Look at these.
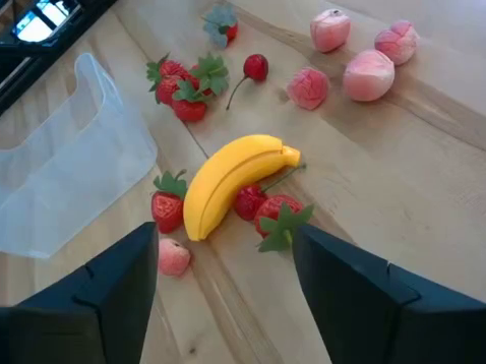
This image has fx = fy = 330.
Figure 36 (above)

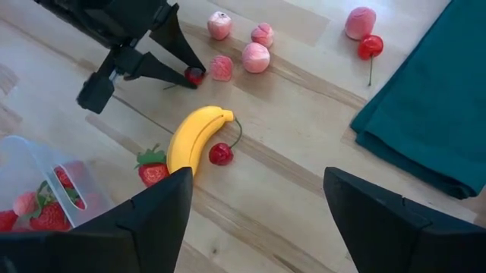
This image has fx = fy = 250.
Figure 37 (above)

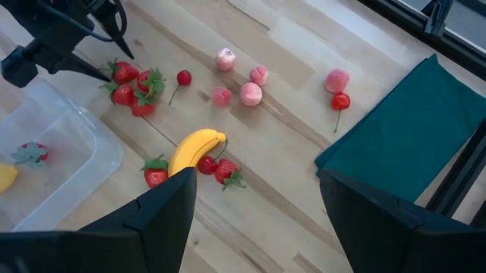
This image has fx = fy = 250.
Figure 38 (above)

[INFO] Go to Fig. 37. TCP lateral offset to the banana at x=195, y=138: 0.06 m to the left
